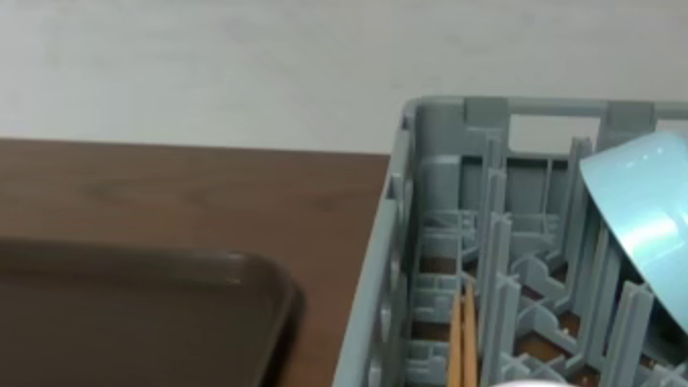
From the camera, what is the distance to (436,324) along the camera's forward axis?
0.38 m

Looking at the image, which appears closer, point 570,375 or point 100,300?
point 570,375

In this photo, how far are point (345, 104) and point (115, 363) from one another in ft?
1.10

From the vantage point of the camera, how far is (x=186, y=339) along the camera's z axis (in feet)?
1.27

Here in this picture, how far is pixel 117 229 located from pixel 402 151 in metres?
0.25

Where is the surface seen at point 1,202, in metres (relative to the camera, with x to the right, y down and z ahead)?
(-0.290, 0.008, 0.559)

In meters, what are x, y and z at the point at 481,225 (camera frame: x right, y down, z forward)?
(0.095, 0.022, 0.457)

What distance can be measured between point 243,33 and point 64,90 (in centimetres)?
19.9

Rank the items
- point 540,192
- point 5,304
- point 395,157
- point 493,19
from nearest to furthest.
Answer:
point 395,157 → point 5,304 → point 540,192 → point 493,19

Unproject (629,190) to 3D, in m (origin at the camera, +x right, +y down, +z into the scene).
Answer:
(0.134, -0.001, 0.308)

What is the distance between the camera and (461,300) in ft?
1.26

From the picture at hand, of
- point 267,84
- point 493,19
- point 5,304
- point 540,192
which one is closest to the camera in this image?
point 5,304

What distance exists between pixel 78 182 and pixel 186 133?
0.12 metres

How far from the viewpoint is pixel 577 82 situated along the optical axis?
0.57m

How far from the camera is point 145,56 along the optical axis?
635 millimetres

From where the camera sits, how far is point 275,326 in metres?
0.38

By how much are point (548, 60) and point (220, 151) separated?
313mm

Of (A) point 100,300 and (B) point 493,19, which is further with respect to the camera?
(B) point 493,19

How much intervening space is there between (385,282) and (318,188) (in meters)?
0.30

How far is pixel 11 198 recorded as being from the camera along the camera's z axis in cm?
56.7

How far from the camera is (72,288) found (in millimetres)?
438

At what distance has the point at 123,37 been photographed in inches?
24.85

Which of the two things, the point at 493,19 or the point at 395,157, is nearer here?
the point at 395,157
